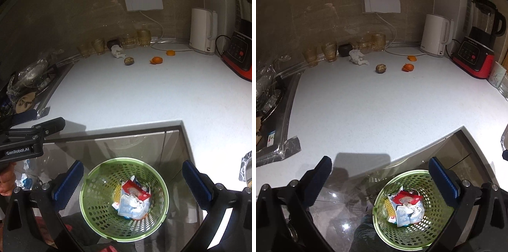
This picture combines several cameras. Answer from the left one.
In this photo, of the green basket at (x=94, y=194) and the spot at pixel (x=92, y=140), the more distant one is the green basket at (x=94, y=194).
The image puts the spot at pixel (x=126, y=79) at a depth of 13.4in.
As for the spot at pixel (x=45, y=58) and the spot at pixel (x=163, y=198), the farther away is the spot at pixel (x=45, y=58).
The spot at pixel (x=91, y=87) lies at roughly 13.9in from the camera.
